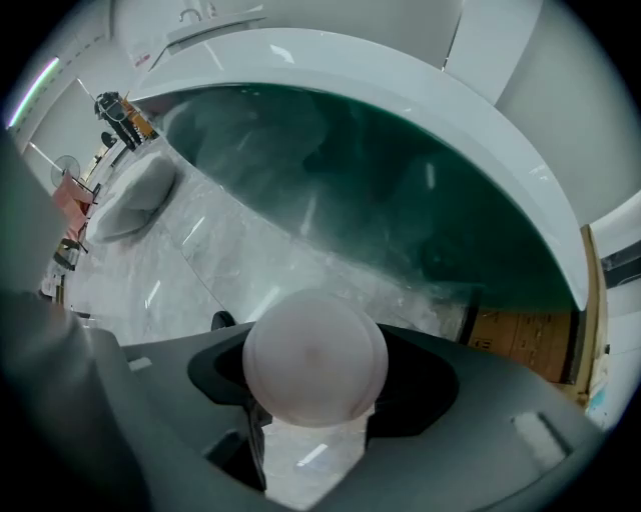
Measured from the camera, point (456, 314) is 19.1 inches away.
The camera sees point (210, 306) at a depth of 21.6 inches.
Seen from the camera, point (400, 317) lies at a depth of 20.1 inches.
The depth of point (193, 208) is 27.8 inches.
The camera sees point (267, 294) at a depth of 22.0 inches.
